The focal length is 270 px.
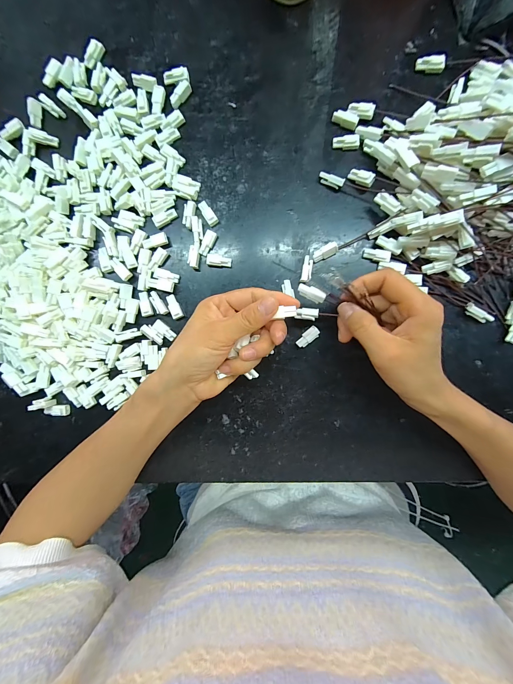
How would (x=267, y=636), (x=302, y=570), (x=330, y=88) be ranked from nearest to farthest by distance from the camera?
(x=267, y=636) < (x=302, y=570) < (x=330, y=88)

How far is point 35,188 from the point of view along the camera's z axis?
279 millimetres

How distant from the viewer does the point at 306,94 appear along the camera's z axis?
275 mm

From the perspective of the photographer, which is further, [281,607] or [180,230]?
[180,230]

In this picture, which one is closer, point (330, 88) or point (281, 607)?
point (281, 607)

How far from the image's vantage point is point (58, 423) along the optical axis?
0.292m

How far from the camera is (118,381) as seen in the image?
11.11 inches

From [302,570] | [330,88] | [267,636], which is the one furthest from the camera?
[330,88]

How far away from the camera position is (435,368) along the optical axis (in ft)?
0.688

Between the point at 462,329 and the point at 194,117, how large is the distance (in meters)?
0.349

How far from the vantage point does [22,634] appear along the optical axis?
0.583 feet

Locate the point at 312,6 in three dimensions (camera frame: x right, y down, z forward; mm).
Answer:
(57, -340, 275)

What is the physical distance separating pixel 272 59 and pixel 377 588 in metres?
0.478

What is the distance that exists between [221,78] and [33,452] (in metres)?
0.445

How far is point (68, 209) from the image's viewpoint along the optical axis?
284mm

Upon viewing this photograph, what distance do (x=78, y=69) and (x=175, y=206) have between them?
17.1 centimetres

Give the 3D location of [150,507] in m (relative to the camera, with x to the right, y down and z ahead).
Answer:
(-0.422, 0.655, 1.074)

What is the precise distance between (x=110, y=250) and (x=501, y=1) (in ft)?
1.421

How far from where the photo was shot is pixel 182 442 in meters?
0.290

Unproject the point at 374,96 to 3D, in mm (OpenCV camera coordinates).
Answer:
(118, -246, 271)

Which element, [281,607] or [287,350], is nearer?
[281,607]

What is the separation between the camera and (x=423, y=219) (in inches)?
9.40

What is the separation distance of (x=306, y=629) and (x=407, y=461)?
173 millimetres
